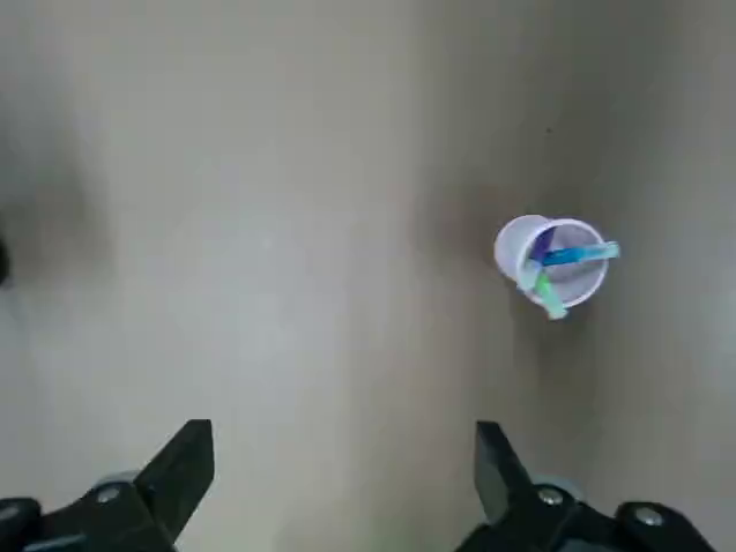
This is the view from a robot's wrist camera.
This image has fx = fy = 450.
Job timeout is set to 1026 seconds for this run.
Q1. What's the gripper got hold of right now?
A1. Nothing, the jaws are empty

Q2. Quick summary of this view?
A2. A pale cup with a few colourful pen-like sticks in it is on a plain light surface, with two black gripper fingers at the bottom of the frame.

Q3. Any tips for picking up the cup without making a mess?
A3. Grip it gently by the sides and keep it upright so nothing inside falls out.

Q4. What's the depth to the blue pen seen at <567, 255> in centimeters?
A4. 45.5 cm

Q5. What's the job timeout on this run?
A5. 1026 seconds

